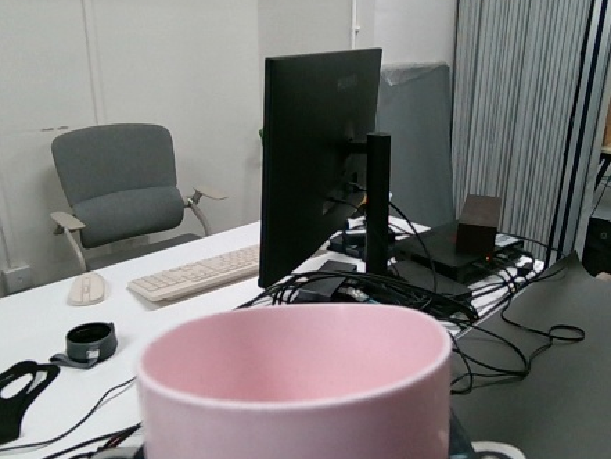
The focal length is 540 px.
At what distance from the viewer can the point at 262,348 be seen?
6.03 inches

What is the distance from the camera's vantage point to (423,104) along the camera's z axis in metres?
2.409

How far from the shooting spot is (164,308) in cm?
103.3

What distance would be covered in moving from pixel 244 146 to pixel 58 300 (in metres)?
1.729

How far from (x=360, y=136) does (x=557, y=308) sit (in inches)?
19.86

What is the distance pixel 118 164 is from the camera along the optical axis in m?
2.090

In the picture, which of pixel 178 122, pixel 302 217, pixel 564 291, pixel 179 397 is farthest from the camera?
pixel 178 122

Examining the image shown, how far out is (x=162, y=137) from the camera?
2197mm

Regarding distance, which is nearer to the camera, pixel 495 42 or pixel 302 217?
pixel 302 217

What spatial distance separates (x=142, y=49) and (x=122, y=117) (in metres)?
0.287

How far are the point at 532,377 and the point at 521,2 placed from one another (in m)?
1.869

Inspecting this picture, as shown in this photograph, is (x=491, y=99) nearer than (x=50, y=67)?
No

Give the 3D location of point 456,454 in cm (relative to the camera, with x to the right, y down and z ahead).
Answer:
(3.4, 5.1, 11.8)

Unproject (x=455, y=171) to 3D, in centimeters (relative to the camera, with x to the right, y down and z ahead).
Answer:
(73.9, -28.7, 259.6)

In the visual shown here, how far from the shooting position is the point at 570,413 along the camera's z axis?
2.357 feet

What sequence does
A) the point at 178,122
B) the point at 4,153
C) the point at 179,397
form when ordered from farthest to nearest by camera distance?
the point at 178,122
the point at 4,153
the point at 179,397

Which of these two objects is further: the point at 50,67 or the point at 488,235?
the point at 50,67

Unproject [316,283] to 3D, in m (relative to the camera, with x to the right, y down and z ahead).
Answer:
(0.022, 0.100, 0.993)

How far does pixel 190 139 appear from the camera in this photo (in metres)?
2.496

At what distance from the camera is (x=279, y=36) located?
2.495 metres

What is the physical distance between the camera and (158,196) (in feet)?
7.149

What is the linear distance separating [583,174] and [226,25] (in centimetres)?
186.0

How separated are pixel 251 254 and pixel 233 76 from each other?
155.0cm
